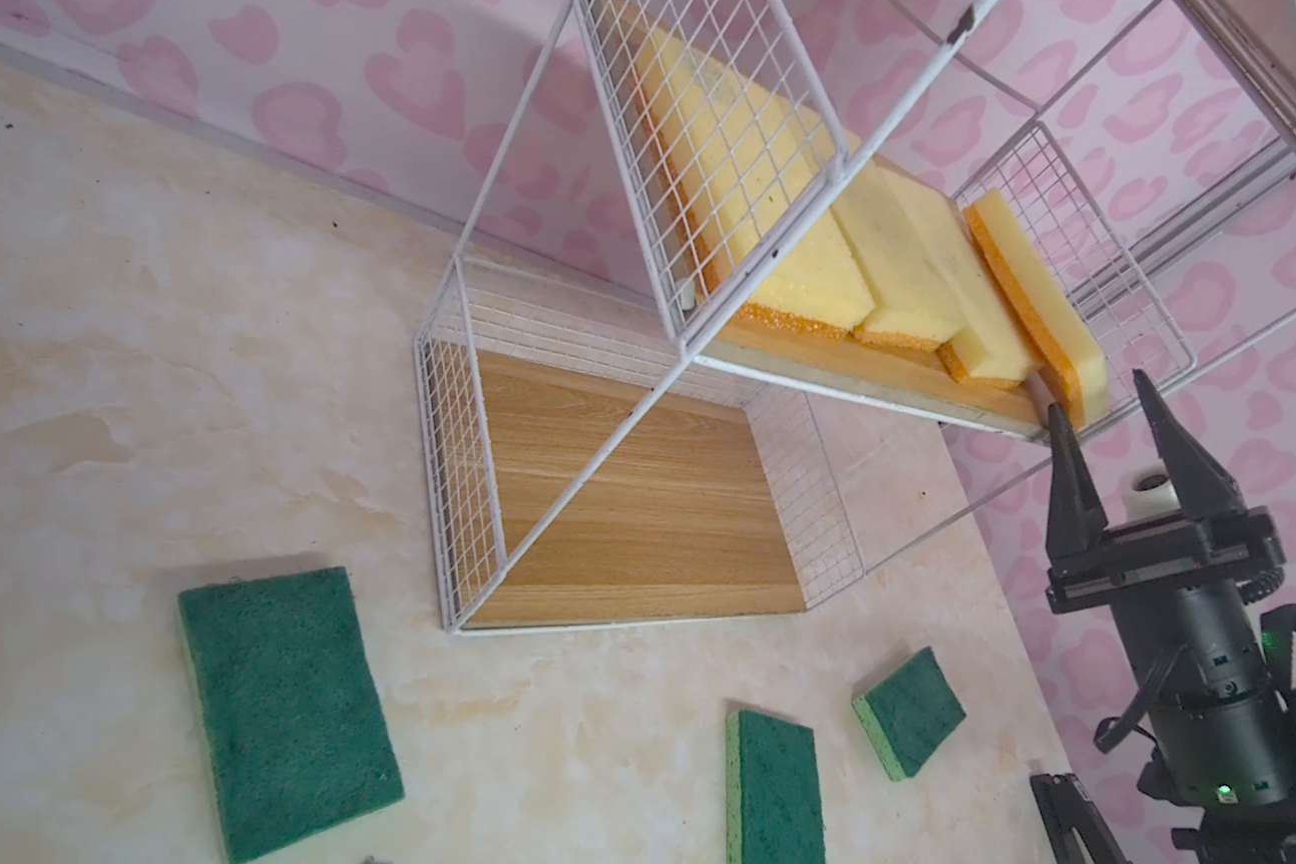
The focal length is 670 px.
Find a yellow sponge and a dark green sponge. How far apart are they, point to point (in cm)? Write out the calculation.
Yellow sponge: pixel (1028, 281), depth ≈ 35.8 cm
Dark green sponge: pixel (908, 709), depth ≈ 57.4 cm
Difference across the image ≈ 27.1 cm
Depth difference = 57.4 - 35.8 = 21.6 cm
Straight-line distance = √(difference across the image² + depth difference²) = √(27.1² + 21.6²) = 34.7 cm
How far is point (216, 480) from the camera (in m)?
0.346
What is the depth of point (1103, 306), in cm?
80.5
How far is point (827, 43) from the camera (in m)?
0.505
